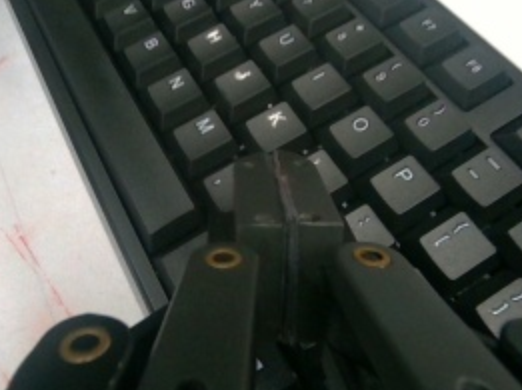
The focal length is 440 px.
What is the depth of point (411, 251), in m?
0.108
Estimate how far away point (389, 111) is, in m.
0.124
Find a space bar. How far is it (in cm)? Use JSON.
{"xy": [153, 195], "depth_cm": 12.1}
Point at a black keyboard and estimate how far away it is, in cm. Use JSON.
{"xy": [233, 41], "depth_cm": 14.1}
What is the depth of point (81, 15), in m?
0.156
